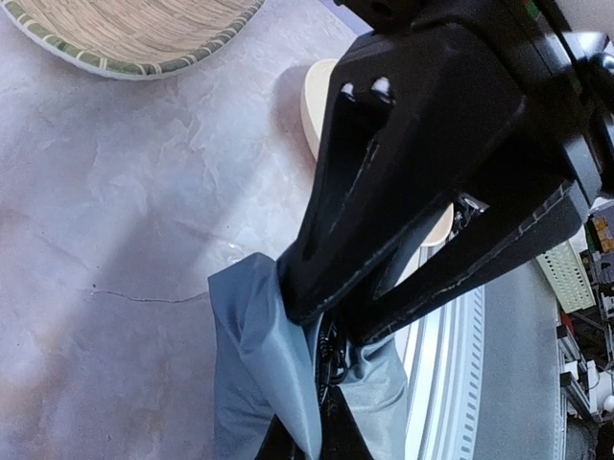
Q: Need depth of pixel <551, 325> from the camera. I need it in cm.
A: approximately 54.4 cm
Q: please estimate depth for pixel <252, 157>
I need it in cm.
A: approximately 22.0 cm
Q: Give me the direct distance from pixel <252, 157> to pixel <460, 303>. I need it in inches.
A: approximately 9.8 in
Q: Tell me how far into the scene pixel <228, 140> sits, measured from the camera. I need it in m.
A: approximately 0.213 m
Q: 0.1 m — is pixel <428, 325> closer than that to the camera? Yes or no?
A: no
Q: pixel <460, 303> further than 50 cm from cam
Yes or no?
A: no
